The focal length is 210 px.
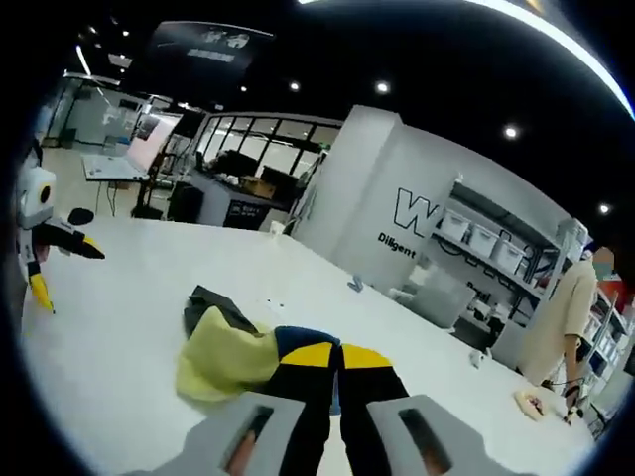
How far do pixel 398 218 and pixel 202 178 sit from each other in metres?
2.62

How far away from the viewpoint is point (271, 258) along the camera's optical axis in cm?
77.2

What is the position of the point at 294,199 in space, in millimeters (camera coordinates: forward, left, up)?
(2716, 469, 657)

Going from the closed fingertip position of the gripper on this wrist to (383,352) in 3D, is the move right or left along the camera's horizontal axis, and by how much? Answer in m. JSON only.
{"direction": "right", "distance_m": 0.130}

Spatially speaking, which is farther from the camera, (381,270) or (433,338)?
(381,270)

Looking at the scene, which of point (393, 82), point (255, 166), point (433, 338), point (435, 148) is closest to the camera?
point (433, 338)

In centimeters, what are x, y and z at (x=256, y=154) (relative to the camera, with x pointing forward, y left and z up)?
(426.7, 168.0, 218.7)

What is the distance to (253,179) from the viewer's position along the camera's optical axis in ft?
7.31

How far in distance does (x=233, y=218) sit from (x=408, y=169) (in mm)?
2275

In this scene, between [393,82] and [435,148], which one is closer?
[393,82]

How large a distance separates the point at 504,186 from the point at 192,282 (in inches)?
122.78

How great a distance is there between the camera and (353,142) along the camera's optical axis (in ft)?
8.35

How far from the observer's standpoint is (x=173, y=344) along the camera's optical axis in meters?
0.23

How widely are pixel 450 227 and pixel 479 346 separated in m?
1.24

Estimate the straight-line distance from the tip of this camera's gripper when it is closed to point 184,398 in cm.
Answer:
23.4

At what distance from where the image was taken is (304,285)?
68.0cm

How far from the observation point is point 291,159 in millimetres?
3833

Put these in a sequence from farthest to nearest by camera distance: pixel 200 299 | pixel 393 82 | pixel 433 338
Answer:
pixel 393 82
pixel 433 338
pixel 200 299

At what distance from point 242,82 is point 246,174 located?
2569mm

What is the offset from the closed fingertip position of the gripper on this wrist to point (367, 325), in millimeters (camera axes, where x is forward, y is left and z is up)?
(473, -105, -178)

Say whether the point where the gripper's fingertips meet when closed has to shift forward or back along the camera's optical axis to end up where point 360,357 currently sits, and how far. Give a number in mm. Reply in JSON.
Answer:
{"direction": "back", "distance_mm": 34}

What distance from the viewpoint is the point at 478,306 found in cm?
174.9

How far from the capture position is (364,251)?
2750 mm

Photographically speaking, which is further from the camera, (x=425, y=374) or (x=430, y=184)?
(x=430, y=184)

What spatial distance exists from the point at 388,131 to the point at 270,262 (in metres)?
2.46

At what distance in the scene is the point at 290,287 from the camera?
2.048 ft

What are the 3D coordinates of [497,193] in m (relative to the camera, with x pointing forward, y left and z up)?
(1.969, -2.147, 0.705)
